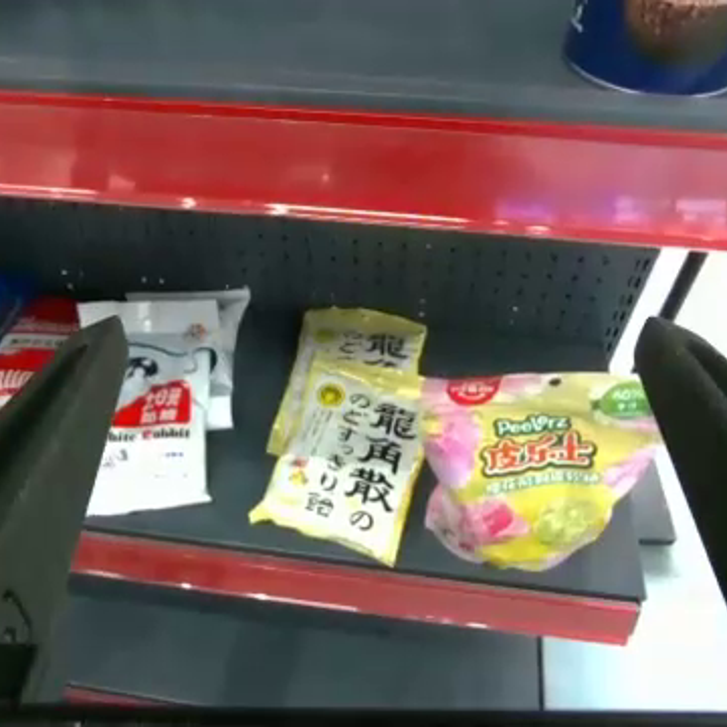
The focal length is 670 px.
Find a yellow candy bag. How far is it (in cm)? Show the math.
Location: (340, 487)
Opposite edges: (291, 435), (417, 474)
Apparent size = √((417 − 291)² + (474 − 435)²) = 132 px
Physical size ≈ 12.0 cm
Depth = focal length × physical size / apparent size = 670 × 12.0 / 132 = 60.9 cm
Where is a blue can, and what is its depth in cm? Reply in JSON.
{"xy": [649, 47], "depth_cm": 22.1}
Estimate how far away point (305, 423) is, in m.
0.626
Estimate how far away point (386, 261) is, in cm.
69.7
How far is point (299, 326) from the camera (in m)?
0.746
